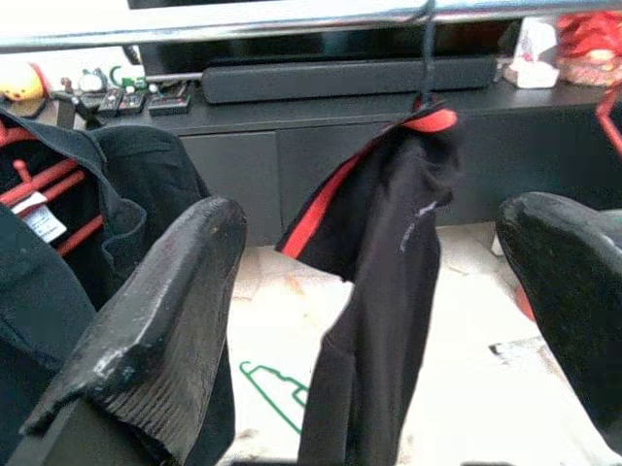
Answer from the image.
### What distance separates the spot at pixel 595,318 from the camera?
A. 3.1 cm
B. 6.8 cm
B. 6.8 cm

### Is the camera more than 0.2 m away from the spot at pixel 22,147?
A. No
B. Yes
B. Yes

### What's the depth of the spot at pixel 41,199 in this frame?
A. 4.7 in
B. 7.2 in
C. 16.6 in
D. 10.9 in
D. 10.9 in

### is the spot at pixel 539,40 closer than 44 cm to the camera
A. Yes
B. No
B. No

